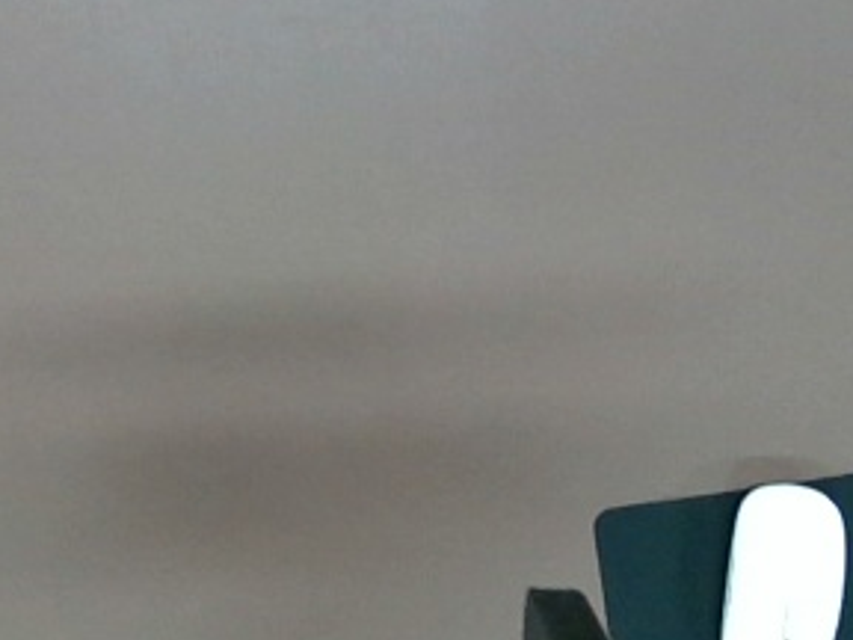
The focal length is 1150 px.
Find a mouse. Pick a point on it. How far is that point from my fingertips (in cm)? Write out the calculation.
Where the fingertips would meet: pixel (186, 616), depth ≈ 16.4 cm
Mouse: pixel (792, 537), depth ≈ 60.0 cm
Ahead = object depth - fingertip depth = 60.0 - 16.4 = 43.6 cm
Right of the fingertips ≈ 29.1 cm
Down from the fingertips ≈ 12.5 cm
Distance = √(ahead² + right² + down²) = √(43.6² + 29.1² + 12.5²) = 53.9 cm
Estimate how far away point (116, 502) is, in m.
0.635
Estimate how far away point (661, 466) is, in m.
0.614
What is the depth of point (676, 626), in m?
0.623
